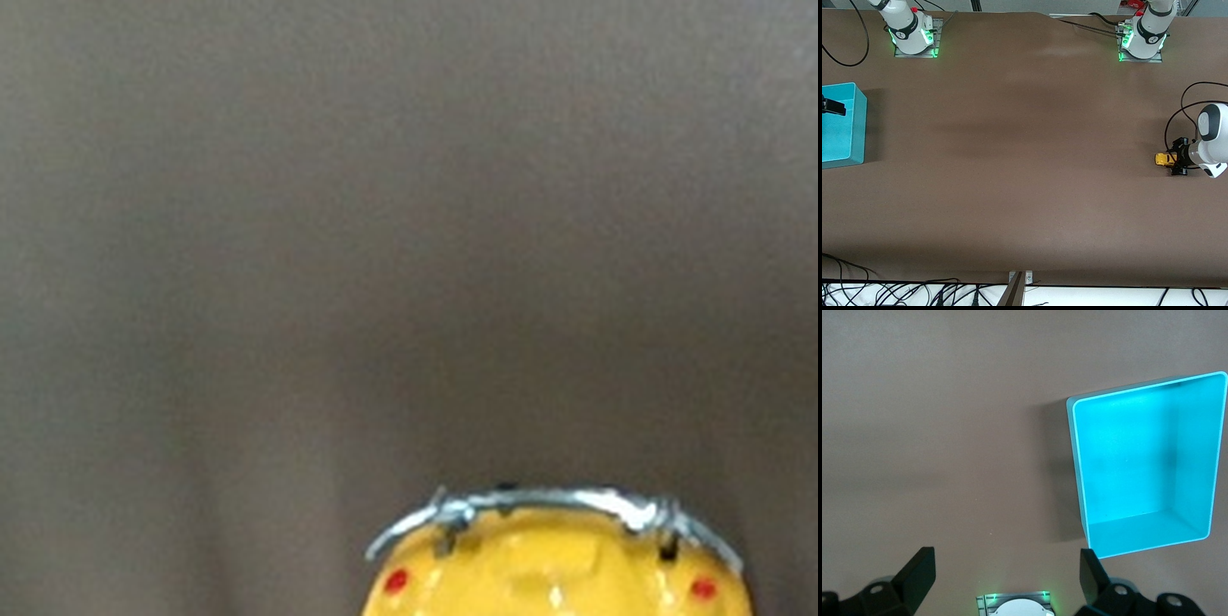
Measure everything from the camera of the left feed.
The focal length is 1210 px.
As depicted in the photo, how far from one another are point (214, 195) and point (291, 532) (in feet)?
0.133

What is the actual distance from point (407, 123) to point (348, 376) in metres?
0.029

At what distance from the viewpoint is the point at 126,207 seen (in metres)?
0.149

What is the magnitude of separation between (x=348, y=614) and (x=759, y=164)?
0.072m

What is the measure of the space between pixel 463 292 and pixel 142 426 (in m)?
0.044

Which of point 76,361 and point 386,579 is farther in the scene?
point 76,361

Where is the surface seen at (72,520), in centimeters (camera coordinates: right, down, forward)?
(-4.1, 2.7, 15.7)

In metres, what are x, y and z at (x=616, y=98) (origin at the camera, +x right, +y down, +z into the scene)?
(0.022, -0.022, 0.129)

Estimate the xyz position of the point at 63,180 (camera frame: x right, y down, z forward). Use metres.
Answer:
(-0.039, -0.014, 0.151)

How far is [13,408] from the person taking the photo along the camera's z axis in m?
0.157

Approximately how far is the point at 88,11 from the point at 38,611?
0.243ft

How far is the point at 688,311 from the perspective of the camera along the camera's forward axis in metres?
0.129

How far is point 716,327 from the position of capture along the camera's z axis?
12.8cm

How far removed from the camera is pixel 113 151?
0.148 m

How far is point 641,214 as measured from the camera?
5.10 inches

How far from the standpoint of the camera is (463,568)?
0.122 m

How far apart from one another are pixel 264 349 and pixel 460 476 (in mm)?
27

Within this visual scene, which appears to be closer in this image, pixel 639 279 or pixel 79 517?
pixel 639 279

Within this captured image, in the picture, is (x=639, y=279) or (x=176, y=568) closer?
(x=639, y=279)

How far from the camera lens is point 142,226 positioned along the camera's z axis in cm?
14.8

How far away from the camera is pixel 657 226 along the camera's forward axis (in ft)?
0.424
